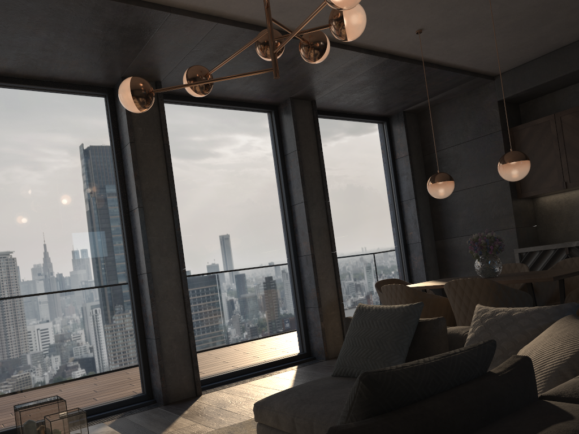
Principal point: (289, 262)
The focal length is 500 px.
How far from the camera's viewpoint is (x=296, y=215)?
228 inches

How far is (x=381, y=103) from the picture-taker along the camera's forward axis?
635cm

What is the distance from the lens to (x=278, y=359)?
559 centimetres

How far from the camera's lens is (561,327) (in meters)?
2.00

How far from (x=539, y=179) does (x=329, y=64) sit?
289 cm

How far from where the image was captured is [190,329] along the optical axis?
15.4ft

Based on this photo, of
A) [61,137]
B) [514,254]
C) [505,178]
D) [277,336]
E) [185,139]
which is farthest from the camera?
[514,254]

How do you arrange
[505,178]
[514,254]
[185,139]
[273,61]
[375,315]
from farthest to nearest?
[514,254] > [185,139] > [505,178] > [375,315] > [273,61]

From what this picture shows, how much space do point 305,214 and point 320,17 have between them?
2151 mm

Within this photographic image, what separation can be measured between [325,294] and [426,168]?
2566 mm

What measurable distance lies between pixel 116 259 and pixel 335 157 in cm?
309

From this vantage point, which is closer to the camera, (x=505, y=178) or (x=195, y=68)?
(x=195, y=68)

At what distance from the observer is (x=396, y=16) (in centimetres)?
420

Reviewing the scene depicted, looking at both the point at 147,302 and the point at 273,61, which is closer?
the point at 273,61

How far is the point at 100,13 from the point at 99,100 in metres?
1.32

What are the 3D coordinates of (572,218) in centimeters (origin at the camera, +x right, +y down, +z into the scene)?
(337, -52, 594)

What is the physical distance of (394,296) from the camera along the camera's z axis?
397cm

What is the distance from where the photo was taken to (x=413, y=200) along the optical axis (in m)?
6.80

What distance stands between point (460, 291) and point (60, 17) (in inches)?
133

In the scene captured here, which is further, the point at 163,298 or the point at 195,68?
the point at 163,298

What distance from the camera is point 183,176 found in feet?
16.8

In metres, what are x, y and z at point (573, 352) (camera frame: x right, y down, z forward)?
(1.01, 0.32, 1.77)

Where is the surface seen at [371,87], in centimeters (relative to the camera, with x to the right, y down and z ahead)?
(94, -200, 572)
